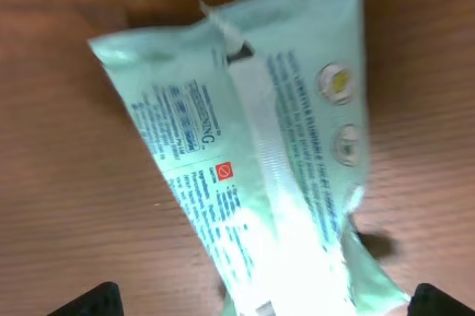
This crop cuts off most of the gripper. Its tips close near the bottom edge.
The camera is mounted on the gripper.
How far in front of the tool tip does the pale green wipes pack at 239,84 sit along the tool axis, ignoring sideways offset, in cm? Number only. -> 3.5
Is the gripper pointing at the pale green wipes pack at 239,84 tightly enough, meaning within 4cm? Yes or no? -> No.
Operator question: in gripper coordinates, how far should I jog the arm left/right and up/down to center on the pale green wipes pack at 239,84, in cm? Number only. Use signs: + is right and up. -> [-0.6, 5.1]
